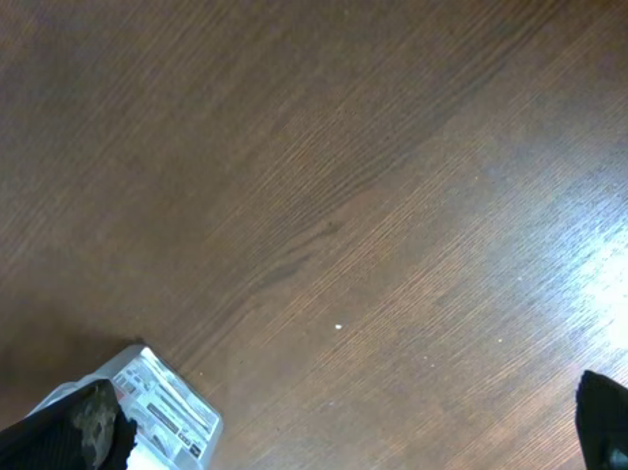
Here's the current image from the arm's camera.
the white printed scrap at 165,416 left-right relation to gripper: left
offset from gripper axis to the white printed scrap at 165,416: left 13.3 cm, down 19.9 cm
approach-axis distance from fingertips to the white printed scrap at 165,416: 18.8 cm
